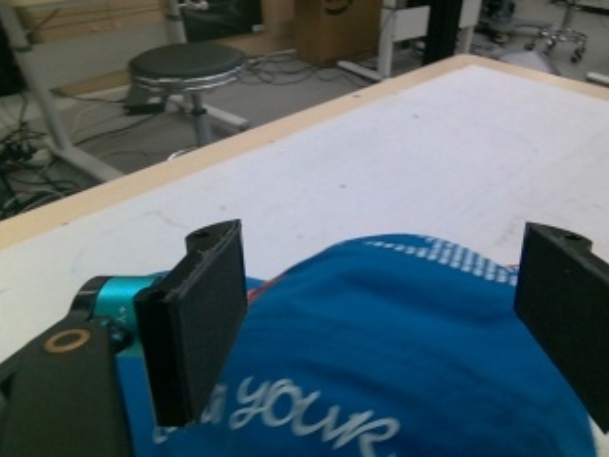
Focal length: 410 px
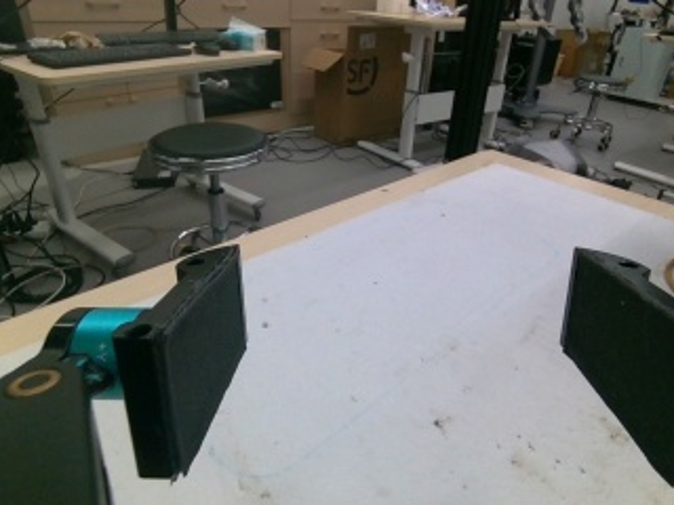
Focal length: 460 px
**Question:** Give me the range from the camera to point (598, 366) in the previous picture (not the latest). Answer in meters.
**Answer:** 0.068 m

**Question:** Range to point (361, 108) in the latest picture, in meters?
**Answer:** 2.667 m

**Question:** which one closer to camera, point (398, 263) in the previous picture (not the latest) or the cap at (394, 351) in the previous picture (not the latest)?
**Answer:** the cap at (394, 351) in the previous picture (not the latest)

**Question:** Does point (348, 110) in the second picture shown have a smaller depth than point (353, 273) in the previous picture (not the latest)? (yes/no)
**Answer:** no

